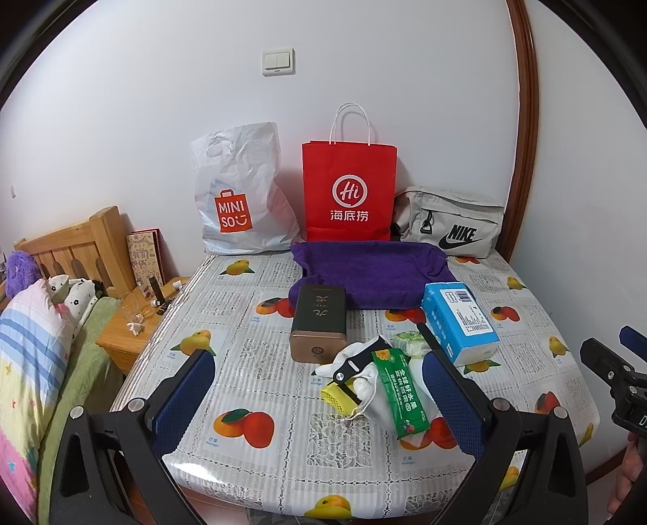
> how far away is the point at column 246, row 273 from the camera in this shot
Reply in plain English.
The camera sees the point at column 246, row 273 at a depth of 56.2 centimetres.
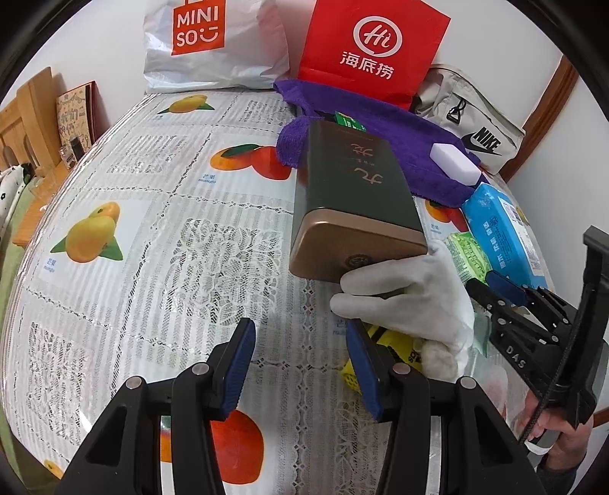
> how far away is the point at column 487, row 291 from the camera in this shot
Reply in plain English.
The camera sees the point at column 487, row 291 at a depth of 15.8 centimetres.
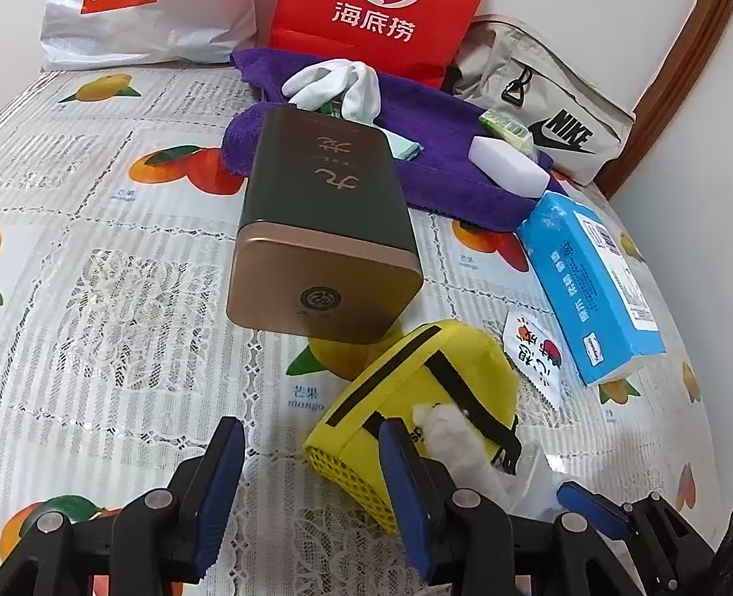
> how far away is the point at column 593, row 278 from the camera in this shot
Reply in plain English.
The camera sees the point at column 593, row 278 at a depth of 25.2 centimetres.
